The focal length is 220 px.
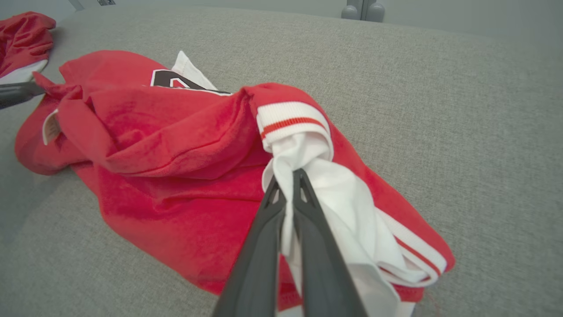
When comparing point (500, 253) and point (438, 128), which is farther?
point (438, 128)

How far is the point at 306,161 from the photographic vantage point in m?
0.09

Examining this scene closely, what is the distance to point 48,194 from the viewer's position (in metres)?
0.19

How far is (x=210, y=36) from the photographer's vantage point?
275 mm

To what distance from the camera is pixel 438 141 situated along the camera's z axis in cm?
15.8

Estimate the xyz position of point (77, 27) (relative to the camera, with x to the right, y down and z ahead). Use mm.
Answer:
(-369, -234, 367)

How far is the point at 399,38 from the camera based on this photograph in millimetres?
229

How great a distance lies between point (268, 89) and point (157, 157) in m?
0.07

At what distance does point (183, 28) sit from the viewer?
297 millimetres

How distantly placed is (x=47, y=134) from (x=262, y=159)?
0.16 m

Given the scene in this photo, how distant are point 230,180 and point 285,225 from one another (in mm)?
68

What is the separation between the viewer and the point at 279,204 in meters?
0.08

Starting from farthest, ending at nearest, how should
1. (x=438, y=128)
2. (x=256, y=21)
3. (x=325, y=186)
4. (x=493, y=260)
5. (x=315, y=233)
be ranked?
(x=256, y=21) > (x=438, y=128) > (x=493, y=260) > (x=325, y=186) > (x=315, y=233)

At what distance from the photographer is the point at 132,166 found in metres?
0.12

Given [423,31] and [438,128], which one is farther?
[423,31]

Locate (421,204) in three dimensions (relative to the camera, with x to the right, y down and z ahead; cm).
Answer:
(9.1, 3.0, 13.8)

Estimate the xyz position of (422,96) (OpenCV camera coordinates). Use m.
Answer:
(0.120, -0.052, 0.181)

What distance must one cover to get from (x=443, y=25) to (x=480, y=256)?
550mm

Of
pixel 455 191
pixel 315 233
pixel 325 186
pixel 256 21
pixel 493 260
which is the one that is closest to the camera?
pixel 315 233

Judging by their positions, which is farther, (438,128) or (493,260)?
(438,128)

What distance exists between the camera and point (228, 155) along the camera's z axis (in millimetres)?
120

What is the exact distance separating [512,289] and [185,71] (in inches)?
11.37
